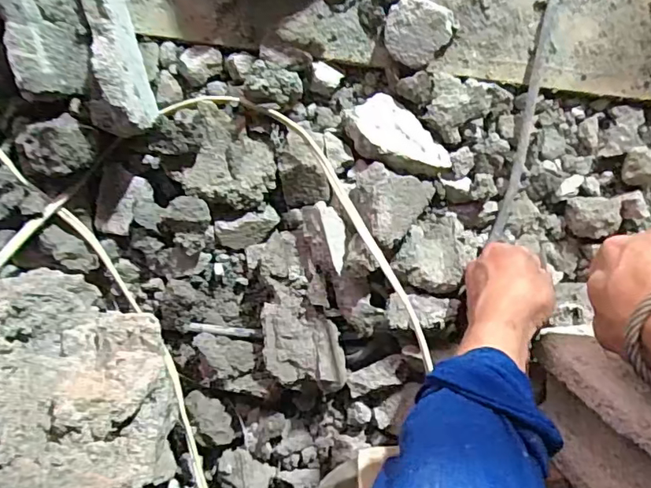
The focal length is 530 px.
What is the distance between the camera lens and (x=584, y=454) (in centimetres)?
36.6

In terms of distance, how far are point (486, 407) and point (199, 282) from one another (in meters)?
0.31

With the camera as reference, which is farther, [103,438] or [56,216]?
[56,216]

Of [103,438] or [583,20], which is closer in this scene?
[103,438]

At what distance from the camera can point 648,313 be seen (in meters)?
0.27

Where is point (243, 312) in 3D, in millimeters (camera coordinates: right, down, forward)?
(-82, 69, 530)

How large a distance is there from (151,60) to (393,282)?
0.995 ft

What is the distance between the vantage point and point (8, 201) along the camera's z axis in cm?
45.5

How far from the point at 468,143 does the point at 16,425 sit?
0.45 m

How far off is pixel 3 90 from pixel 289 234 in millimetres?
290

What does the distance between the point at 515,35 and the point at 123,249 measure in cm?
42.3

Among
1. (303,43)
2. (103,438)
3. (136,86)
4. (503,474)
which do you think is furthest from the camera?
(303,43)

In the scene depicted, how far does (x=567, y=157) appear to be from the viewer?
51.4 centimetres

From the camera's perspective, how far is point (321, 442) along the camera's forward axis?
0.52 metres

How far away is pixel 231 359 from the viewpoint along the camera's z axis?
501 mm

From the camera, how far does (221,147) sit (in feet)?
1.60

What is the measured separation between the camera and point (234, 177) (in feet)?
1.60

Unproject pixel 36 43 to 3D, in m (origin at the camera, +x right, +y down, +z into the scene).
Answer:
(-0.239, -0.166, 0.436)

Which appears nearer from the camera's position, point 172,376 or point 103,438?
point 103,438

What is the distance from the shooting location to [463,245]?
0.48m

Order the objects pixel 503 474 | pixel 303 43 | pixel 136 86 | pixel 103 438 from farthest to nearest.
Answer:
1. pixel 303 43
2. pixel 136 86
3. pixel 103 438
4. pixel 503 474

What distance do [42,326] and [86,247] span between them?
8.9 cm

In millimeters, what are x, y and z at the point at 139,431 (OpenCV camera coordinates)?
(-151, 152, 427)
